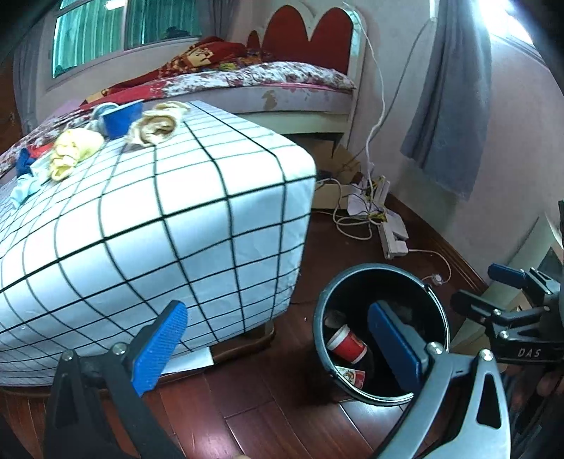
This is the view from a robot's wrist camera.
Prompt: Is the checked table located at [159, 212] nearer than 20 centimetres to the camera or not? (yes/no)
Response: Yes

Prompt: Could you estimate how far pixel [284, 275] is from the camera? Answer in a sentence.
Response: From the viewpoint of this photo, pixel [284, 275] is 24.5 centimetres away.

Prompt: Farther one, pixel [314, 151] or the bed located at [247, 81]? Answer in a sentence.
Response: In this photo, of pixel [314, 151] and the bed located at [247, 81], the more distant one is pixel [314, 151].

